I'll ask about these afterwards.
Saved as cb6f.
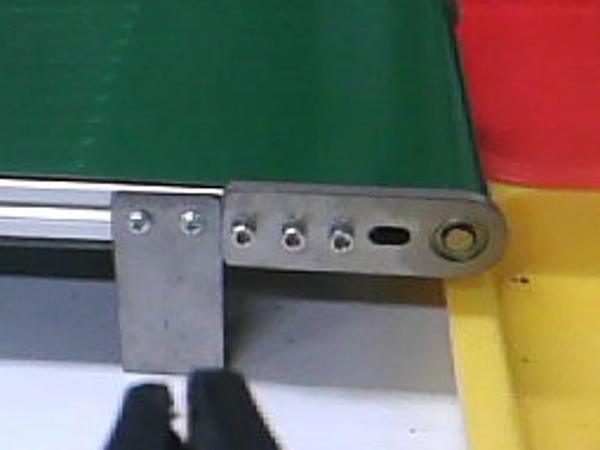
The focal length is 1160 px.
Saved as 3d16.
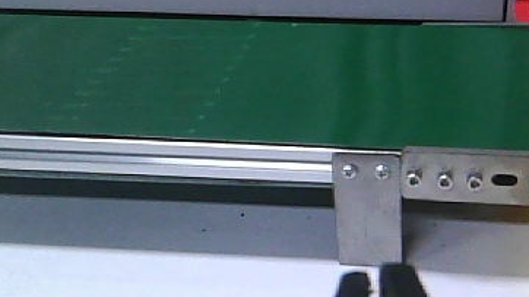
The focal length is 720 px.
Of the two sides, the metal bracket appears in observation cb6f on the left.
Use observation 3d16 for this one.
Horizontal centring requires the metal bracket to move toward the left.
